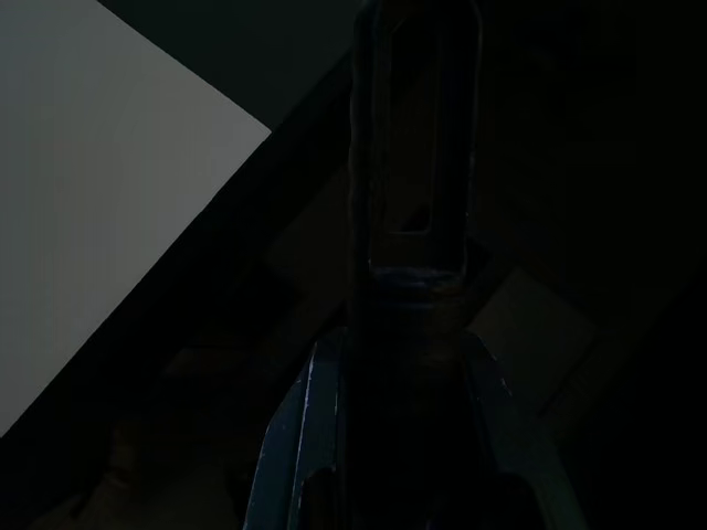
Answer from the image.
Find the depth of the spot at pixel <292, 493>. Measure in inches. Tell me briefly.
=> The camera is separated from the spot at pixel <292, 493> by 2.5in.
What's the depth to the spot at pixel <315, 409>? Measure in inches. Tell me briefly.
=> The spot at pixel <315, 409> is at a depth of 2.9in.
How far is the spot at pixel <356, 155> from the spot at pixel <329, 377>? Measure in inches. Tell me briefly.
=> The straight-line distance between the spot at pixel <356, 155> and the spot at pixel <329, 377> is 1.5in.
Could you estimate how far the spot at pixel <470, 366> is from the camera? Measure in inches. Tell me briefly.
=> In camera coordinates, the spot at pixel <470, 366> has a depth of 3.1in.
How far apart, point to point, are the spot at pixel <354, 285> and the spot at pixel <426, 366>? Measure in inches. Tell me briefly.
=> Straight-line distance, the spot at pixel <354, 285> to the spot at pixel <426, 366>: 0.7in.
